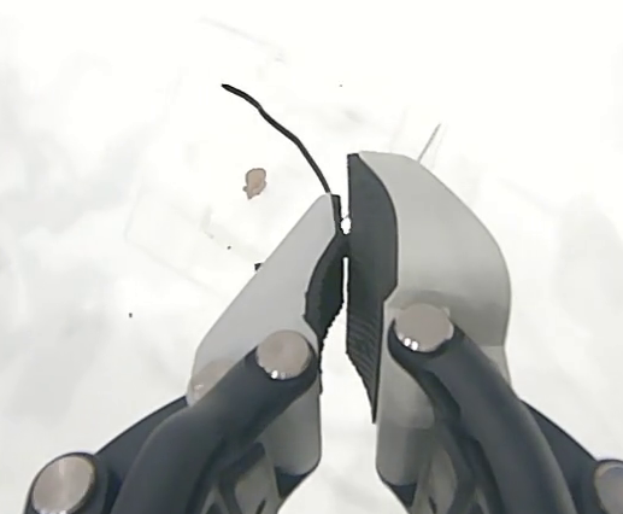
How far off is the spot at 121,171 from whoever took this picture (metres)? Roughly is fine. The camera is 0.30 m from the spot at 121,171.
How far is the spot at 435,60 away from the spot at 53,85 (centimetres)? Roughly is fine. Straight line: 21 cm.
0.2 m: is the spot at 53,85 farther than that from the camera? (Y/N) Y
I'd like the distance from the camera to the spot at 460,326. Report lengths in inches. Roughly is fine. 3 in.
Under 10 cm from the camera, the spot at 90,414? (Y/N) N
